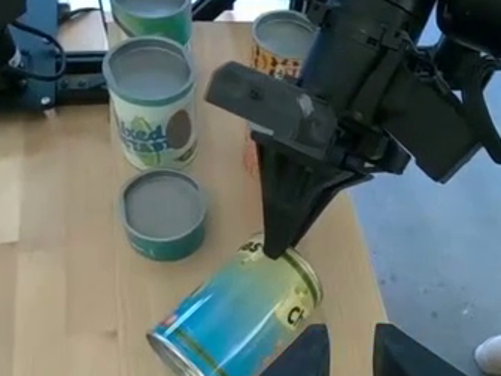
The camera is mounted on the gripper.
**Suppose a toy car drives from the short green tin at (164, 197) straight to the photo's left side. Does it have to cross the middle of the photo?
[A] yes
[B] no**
B

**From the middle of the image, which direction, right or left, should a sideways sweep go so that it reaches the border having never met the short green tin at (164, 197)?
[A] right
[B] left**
A

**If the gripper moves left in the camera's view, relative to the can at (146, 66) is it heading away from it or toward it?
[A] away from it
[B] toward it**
B

